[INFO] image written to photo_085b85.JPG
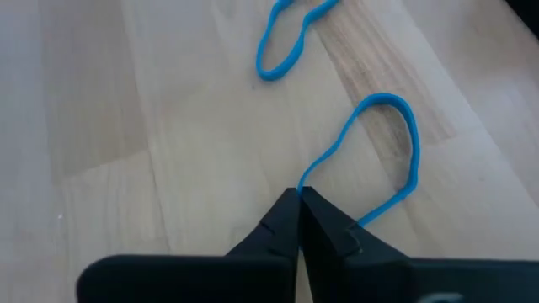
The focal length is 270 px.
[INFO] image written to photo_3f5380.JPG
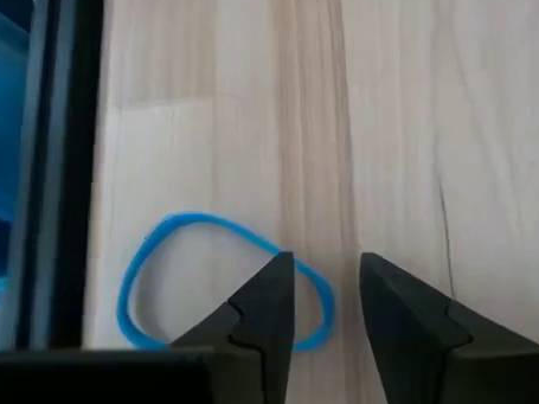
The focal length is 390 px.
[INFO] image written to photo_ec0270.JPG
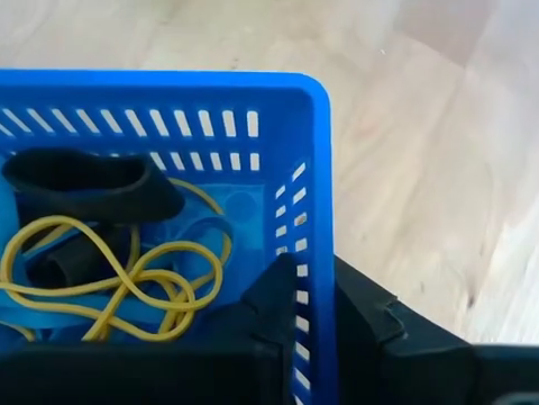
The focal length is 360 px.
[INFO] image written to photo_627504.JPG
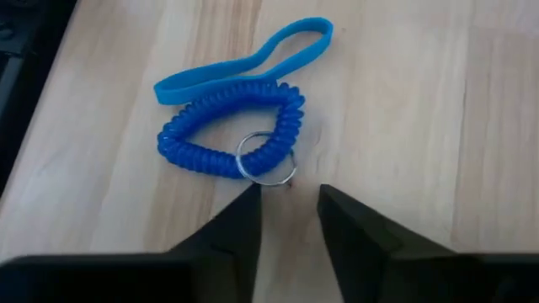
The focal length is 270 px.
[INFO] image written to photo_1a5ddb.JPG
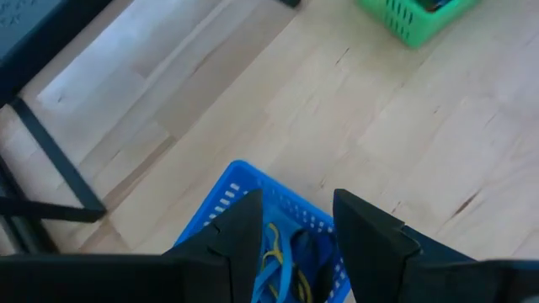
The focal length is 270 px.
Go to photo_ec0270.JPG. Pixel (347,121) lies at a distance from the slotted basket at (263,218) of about 6.6 centimetres.
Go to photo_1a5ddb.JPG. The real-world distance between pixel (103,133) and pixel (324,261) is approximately 27.7 centimetres.
